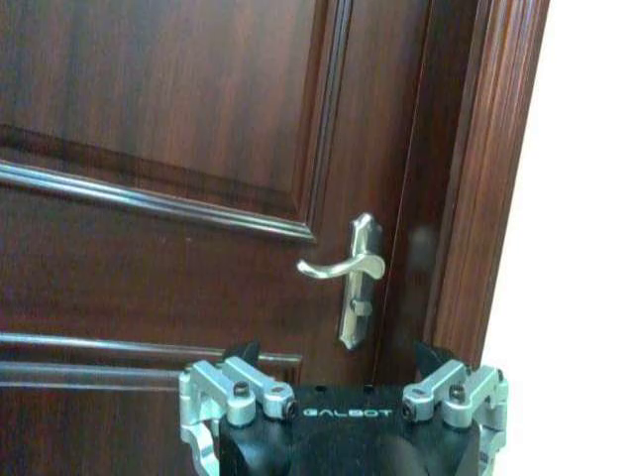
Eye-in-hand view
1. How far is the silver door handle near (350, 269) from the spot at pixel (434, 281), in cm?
9.8 cm
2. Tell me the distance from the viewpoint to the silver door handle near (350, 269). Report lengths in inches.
15.3 in
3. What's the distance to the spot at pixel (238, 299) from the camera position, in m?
0.400 m
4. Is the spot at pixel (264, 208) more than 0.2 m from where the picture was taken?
yes
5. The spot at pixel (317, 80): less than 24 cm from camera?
no
